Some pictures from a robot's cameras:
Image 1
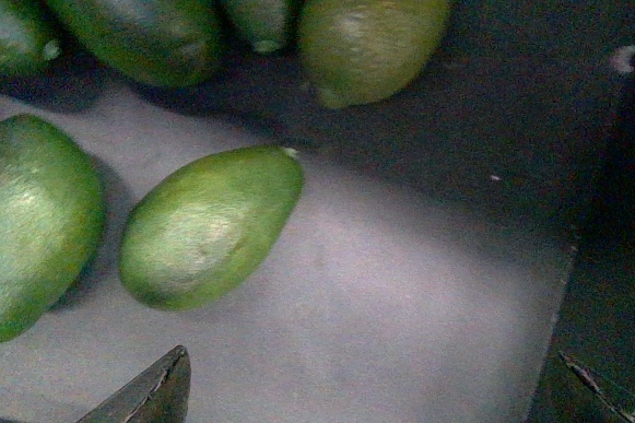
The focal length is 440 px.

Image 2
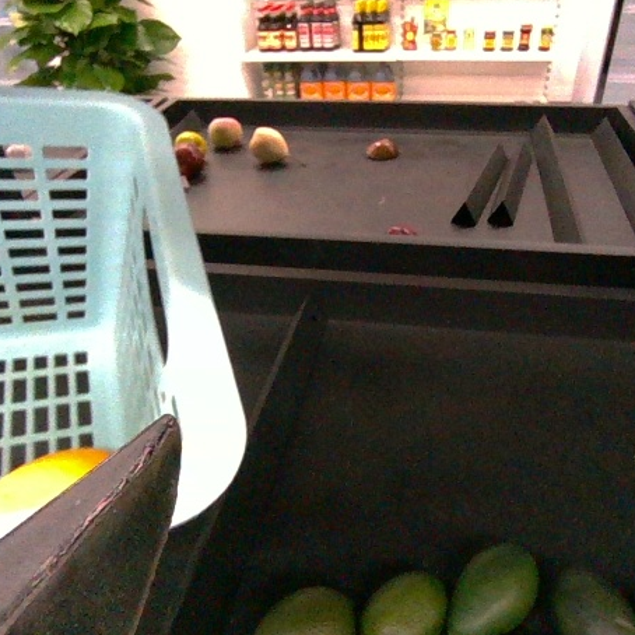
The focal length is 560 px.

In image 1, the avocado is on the left.
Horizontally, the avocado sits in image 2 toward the right.
